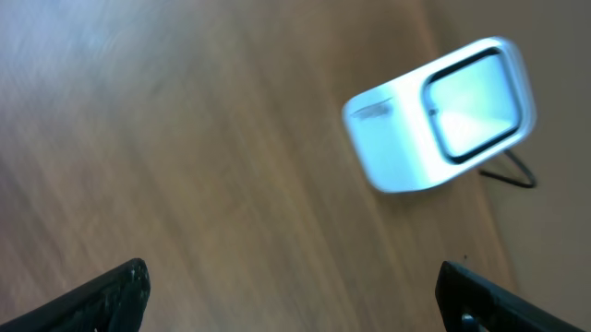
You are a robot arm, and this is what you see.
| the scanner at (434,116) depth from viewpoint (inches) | 9 |
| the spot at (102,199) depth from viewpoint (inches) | 7 |
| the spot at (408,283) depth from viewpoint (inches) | 11 |
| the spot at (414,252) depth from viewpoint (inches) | 12 |
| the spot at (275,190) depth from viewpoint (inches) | 9 |
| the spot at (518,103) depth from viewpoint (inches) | 9 |
